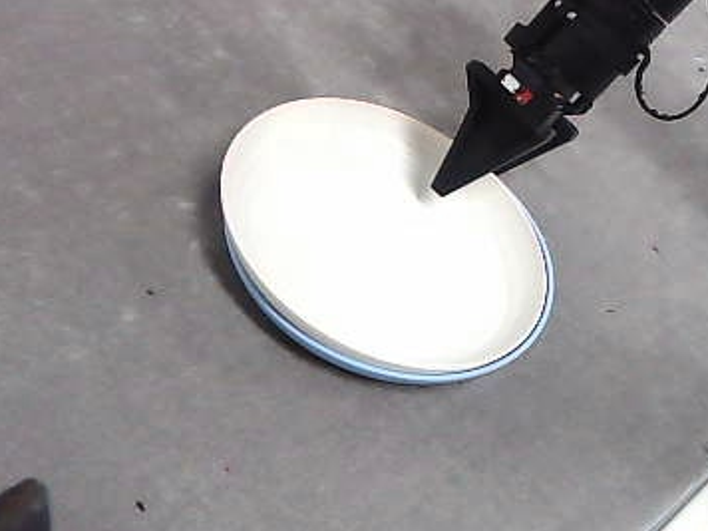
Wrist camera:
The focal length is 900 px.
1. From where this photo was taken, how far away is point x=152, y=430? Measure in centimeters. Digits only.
43.3
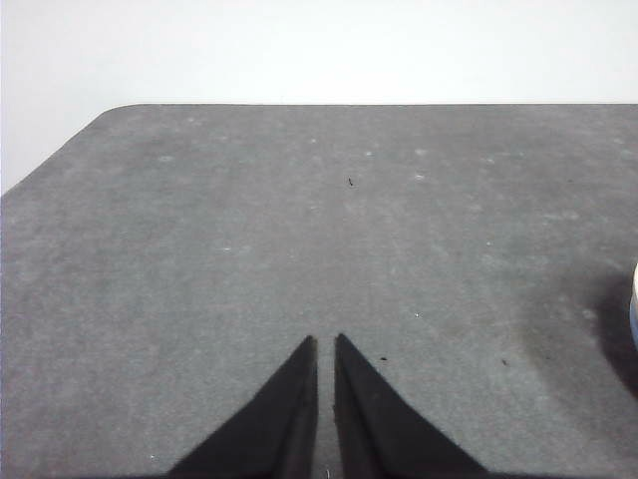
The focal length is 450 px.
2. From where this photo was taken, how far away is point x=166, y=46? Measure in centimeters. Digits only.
67.2
